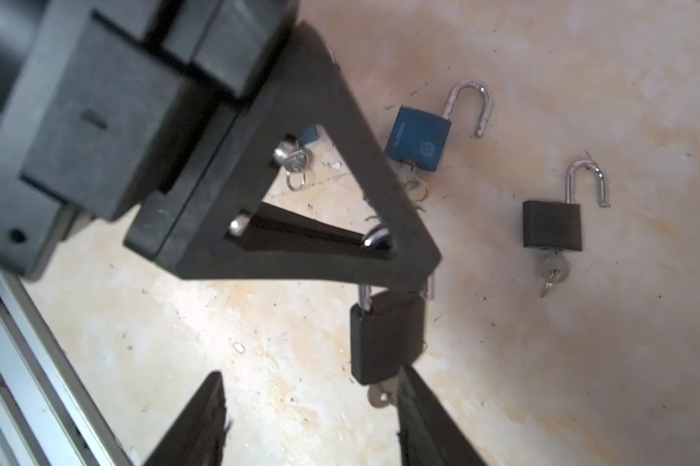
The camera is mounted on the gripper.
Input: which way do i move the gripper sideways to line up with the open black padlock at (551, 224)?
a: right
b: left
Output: a
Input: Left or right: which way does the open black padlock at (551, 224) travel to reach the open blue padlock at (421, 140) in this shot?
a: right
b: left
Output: b
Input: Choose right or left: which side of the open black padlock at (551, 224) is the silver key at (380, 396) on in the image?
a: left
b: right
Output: a
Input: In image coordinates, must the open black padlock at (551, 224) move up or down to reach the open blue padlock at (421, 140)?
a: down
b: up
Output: b
